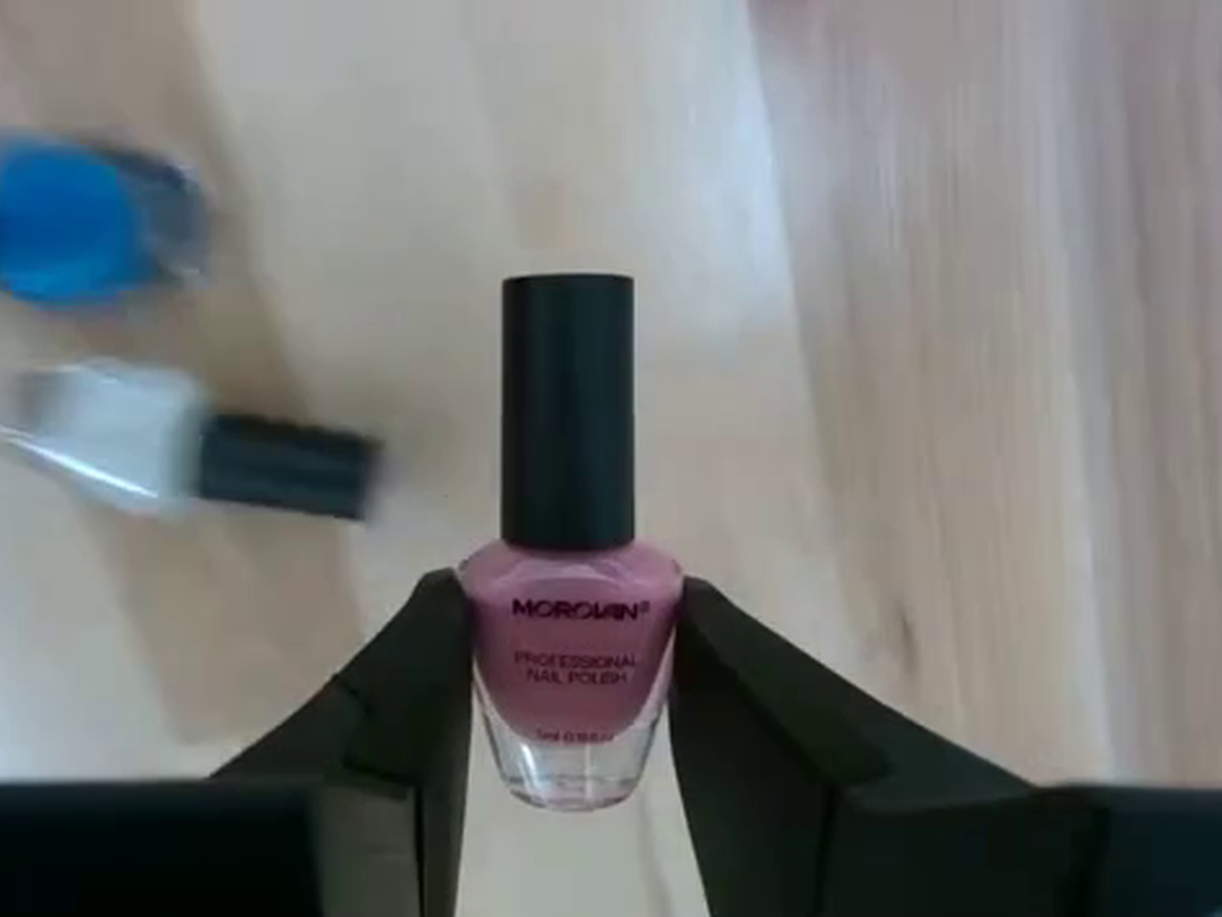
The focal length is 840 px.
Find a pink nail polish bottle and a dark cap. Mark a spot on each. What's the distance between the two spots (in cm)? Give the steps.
Pink nail polish bottle: pixel (573, 586), depth ≈ 9.1 cm
Dark cap: pixel (568, 312), depth ≈ 8.9 cm
Offset in the image plane ≈ 2.9 cm
Depth offset = 9.1 − 8.9 = 0.2 cm
Distance = √(offset in the image plane² + depth offset²) = √(2.9² + 0.2²) = 2.9 cm
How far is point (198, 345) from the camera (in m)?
0.149
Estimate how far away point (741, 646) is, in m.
0.084
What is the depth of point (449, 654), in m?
0.082
